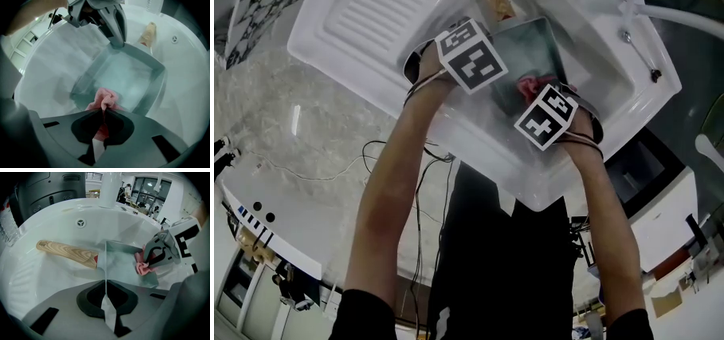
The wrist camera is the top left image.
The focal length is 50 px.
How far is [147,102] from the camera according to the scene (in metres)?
0.083

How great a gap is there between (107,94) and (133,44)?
143mm

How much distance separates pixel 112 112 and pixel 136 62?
14.1 cm

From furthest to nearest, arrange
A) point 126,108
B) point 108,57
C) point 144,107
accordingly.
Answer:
point 108,57 → point 126,108 → point 144,107

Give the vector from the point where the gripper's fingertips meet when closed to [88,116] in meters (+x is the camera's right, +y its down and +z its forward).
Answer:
(-0.017, -0.003, -0.041)

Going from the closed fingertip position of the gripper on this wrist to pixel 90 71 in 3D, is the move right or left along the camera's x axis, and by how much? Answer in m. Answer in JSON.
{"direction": "left", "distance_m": 0.032}

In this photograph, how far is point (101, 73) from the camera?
0.464 ft

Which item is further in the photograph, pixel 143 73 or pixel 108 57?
pixel 108 57

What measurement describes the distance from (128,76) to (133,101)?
0.067m

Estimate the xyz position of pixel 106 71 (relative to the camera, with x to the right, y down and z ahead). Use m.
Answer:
(0.006, -0.034, 0.138)

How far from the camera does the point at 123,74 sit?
0.125 m

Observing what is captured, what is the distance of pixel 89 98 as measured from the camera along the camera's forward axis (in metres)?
0.138

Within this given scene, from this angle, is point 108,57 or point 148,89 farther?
point 108,57

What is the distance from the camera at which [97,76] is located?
14.3cm

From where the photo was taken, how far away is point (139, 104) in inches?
3.99

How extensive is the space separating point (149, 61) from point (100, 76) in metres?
0.141

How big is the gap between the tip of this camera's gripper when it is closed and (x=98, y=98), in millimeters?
21

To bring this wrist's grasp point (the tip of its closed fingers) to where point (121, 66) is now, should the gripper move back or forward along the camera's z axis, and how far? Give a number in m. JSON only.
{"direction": "forward", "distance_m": 0.023}

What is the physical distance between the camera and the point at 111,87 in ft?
0.422

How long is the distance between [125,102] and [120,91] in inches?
1.15

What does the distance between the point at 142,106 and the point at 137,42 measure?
0.529 feet

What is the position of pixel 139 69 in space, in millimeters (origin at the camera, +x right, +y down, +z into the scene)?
(96, -36, 116)

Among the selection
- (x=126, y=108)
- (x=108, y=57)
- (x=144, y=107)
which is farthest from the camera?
(x=108, y=57)

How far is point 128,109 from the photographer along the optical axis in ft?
0.356

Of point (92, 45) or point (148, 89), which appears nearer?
point (148, 89)

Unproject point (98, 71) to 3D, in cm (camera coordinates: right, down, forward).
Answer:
(-2.0, -3.3, 14.4)

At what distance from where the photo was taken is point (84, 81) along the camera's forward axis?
0.443 feet
